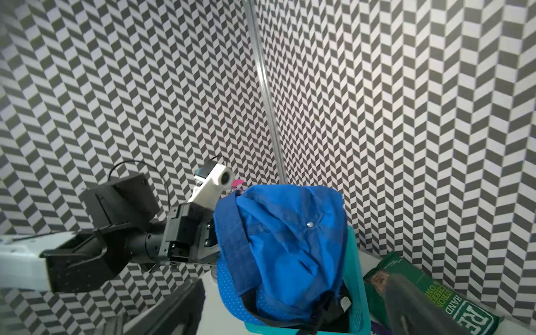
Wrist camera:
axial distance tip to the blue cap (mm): 118
